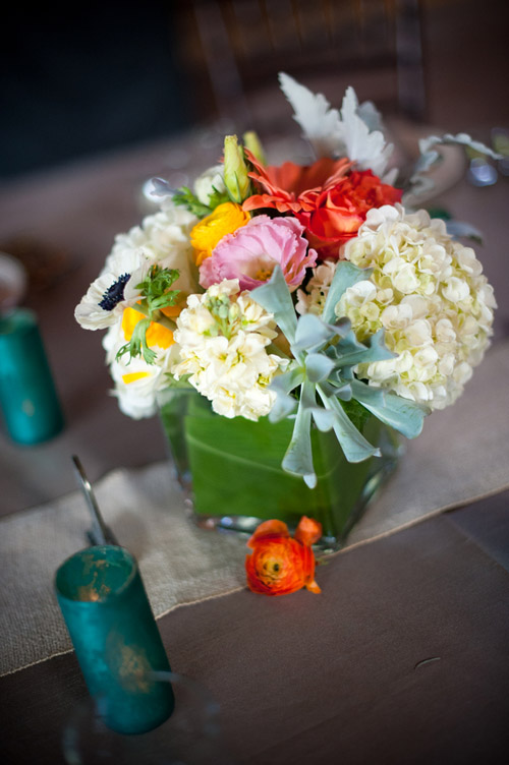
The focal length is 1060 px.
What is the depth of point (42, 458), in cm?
88.6
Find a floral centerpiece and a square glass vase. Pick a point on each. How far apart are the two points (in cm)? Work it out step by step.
Floral centerpiece: at (291, 318), depth ≈ 63.3 cm
Square glass vase: at (258, 474), depth ≈ 73.7 cm
Offset in the image plane ≈ 10.4 cm
Depth offset = 73.7 - 63.3 = 10.4 cm
Distance = sqrt(offset in the image plane^2 + depth offset^2) = sqrt(10.4^2 + 10.4^2) = 14.7 cm
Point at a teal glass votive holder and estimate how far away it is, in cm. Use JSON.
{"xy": [114, 637], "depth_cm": 60.8}
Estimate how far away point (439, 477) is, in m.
0.81
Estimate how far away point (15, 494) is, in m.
0.85
